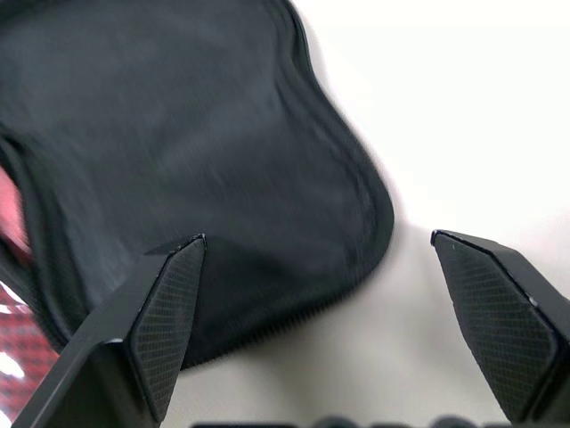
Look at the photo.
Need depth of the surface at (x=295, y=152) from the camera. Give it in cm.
Roughly 13.4 cm from the viewpoint.

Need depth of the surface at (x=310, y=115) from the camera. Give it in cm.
Roughly 14.3 cm from the viewpoint.

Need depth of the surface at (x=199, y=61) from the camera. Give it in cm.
Roughly 16.6 cm from the viewpoint.

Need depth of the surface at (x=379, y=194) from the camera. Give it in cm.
Roughly 12.2 cm from the viewpoint.

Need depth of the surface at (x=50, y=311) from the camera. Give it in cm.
Roughly 10.3 cm from the viewpoint.

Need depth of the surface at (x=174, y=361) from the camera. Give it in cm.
Roughly 7.5 cm from the viewpoint.

